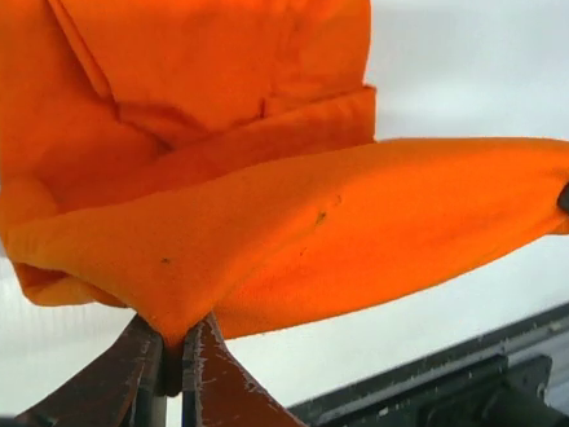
Measured in 3D, the distance from the cloth near 221,229 to pixel 554,315 is 21.3 in.
The estimated depth of pixel 241,388 from the camera is 3.4 in.
The cloth near 221,229 lies at roughly 5.6 in from the camera.
Of pixel 534,22 and pixel 148,290, the more remote from the camera is pixel 534,22.
The distance between the lens and pixel 417,128 is 15.2 in.
In the depth comparison of pixel 214,335 and pixel 281,229, the closer one is pixel 214,335.
The estimated depth of pixel 554,315 from the camera is 23.4 in.
